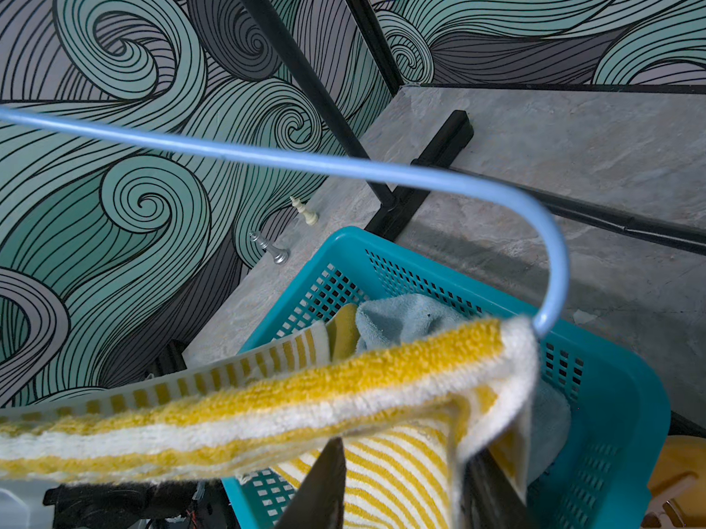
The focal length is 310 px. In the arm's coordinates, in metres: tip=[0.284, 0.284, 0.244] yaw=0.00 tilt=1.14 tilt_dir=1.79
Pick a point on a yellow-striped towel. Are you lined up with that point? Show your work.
Yellow-striped towel: at (417, 402)
Where the gripper would land, going straight down: (521, 500)
Gap right in the picture ≈ 0.011 m (measured in the arm's xy plane; from this camera angle, the point appears left of the landing spot)
Gap up in the picture ≈ 0.011 m
Picture right, in the arm's axes = (cos(yaw), sin(yaw)) = (cos(0.00), sin(0.00)) = (1.000, 0.000)
Picture up, in the arm's axes = (-sin(yaw), cos(yaw)) = (0.000, 1.000)
Move = gap right * picture right + gap up * picture up = 0.011 * (1.000, 0.000) + 0.011 * (0.000, 1.000) = (0.011, 0.011) m
Goal = tip + move = (0.284, 0.284) + (0.011, 0.011) = (0.295, 0.295) m
Length of the move = sqrt(0.011^2 + 0.011^2) = 0.016 m
Lined up (within 0.02 m)? 0.016 < 0.02, so yes
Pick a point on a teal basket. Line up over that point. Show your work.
Teal basket: at (588, 498)
Where the gripper would land, going straight down: (521, 500)
Gap right in the picture ≈ 0.051 m
Gap up in the picture ≈ -0.002 m
Picture right, in the arm's axes = (cos(yaw), sin(yaw)) = (cos(0.00), sin(0.00)) = (1.000, 0.000)
Picture up, in the arm's axes = (-sin(yaw), cos(yaw)) = (0.000, 1.000)
Move = gap right * picture right + gap up * picture up = 0.051 * (1.000, 0.000) + (-0.002) * (0.000, 1.000) = (0.051, -0.002) m
Goal = tip + move = (0.284, 0.284) + (0.051, -0.002) = (0.335, 0.282) m
Length of the move = sqrt(0.051^2 + (-0.002)^2) = 0.051 m
Already lined up (within 0.02 m)? 0.051 >= 0.02, so no
